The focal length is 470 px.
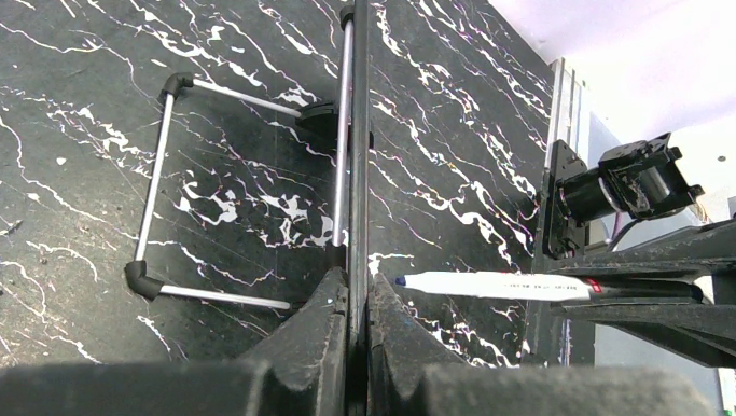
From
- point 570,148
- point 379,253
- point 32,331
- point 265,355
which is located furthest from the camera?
point 570,148

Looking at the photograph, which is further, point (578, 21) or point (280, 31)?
point (578, 21)

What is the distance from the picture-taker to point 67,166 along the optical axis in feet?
0.892

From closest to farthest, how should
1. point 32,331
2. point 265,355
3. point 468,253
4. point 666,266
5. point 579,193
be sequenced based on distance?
point 265,355 → point 666,266 → point 32,331 → point 468,253 → point 579,193

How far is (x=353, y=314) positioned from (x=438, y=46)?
19.83 inches

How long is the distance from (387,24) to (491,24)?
0.229 meters

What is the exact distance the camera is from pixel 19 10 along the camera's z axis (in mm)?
288

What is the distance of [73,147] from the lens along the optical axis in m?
0.278

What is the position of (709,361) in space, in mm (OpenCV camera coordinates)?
(142, 64, 190)

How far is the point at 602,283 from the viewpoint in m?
0.183

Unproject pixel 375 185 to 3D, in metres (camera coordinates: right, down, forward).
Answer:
(0.007, -0.019, 0.418)

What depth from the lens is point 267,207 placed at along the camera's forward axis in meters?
0.344

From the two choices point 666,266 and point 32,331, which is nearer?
point 666,266

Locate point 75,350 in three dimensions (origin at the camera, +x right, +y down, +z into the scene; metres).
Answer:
(-0.155, 0.076, 0.242)

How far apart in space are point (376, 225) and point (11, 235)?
0.832 ft

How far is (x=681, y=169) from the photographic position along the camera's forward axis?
48.5 centimetres

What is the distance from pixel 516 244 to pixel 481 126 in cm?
14.6

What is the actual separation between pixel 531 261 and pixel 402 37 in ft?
0.952

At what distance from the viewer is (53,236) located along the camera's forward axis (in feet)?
0.834

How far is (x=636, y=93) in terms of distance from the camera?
77.8cm

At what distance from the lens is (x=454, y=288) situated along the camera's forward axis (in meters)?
0.173

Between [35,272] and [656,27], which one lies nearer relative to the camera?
[35,272]

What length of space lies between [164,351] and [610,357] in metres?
0.510
